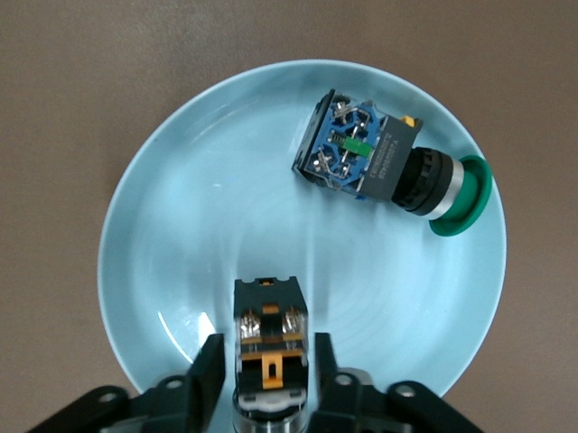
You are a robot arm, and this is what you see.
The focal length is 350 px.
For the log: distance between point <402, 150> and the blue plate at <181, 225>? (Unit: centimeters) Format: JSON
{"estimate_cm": 10.1}
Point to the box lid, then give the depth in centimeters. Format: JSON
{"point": null, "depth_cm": null}
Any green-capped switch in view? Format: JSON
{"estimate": true}
